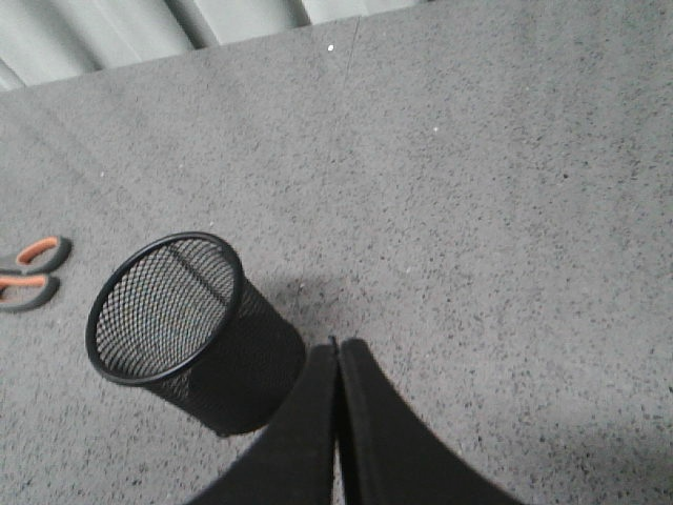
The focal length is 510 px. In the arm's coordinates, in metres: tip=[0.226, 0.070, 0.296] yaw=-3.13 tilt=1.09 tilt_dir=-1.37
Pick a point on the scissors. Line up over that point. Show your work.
Scissors: pixel (32, 274)
Where the gripper would land: below the picture
Error right in the picture ≈ -0.343 m
Error up in the picture ≈ 0.230 m
Picture right, in the arm's axes = (cos(yaw), sin(yaw)) = (cos(-3.13), sin(-3.13)) = (-1.000, -0.012)
Picture up, in the arm's axes = (-sin(yaw), cos(yaw)) = (0.012, -1.000)
Move = error right · picture right + error up · picture up = -0.343 · (-1.000, -0.012) + 0.230 · (0.012, -1.000) = (0.346, -0.226) m
Goal = tip + move = (0.226, 0.070) + (0.346, -0.226) = (0.572, -0.156) m
Distance to move = √(0.346² + (-0.226)²) = 0.413 m
Lined up to begin with (within 0.02 m)? 0.413 ≥ 0.02, so no
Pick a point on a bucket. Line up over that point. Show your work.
Bucket: pixel (184, 327)
Where the gripper would land: below the picture
Error right in the picture ≈ -0.156 m
Error up in the picture ≈ 0.124 m
Picture right, in the arm's axes = (cos(yaw), sin(yaw)) = (cos(-3.13), sin(-3.13)) = (-1.000, -0.012)
Picture up, in the arm's axes = (-sin(yaw), cos(yaw)) = (0.012, -1.000)
Move = error right · picture right + error up · picture up = -0.156 · (-1.000, -0.012) + 0.124 · (0.012, -1.000) = (0.157, -0.122) m
Goal = tip + move = (0.226, 0.070) + (0.157, -0.122) = (0.383, -0.052) m
Distance to move = √(0.157² + (-0.122)²) = 0.199 m
Lined up to begin with (within 0.02 m)? 0.199 ≥ 0.02, so no
